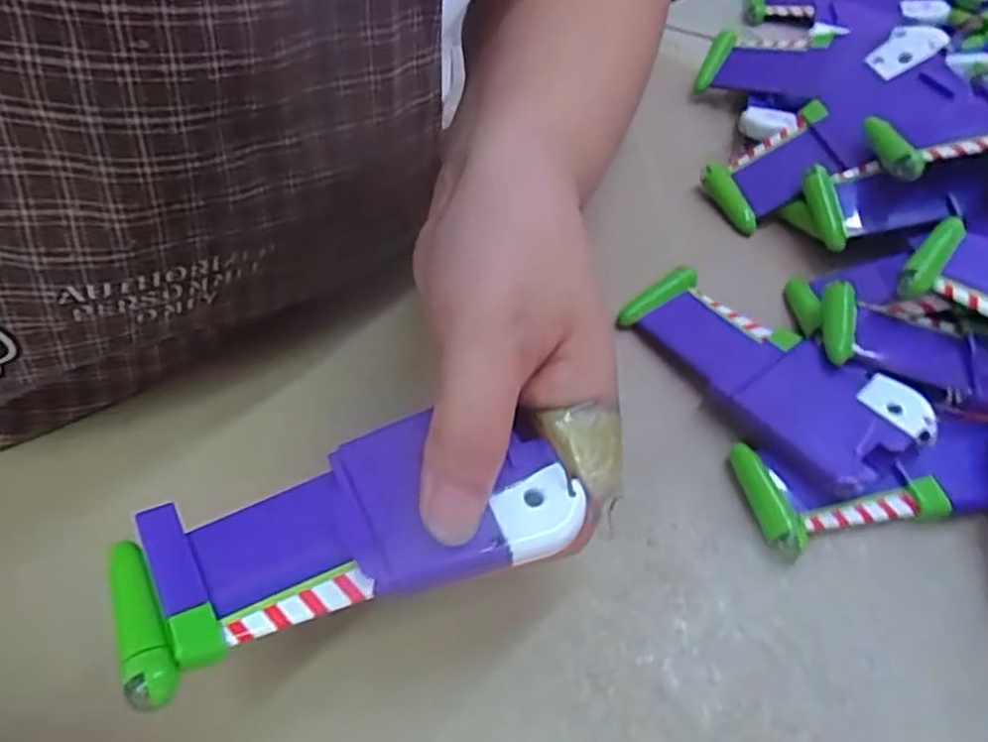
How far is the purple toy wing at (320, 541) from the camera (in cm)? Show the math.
Endpoints: (115, 622), (555, 453)
Physical size: about 12.5 cm
Apparent size = sqrt((555 - 115)^2 + (622 - 453)^2) = 471 px
Focal length: about 710 px
Depth = focal length * physical size / apparent size = 710 * 12.5 / 471 = 18.8 cm
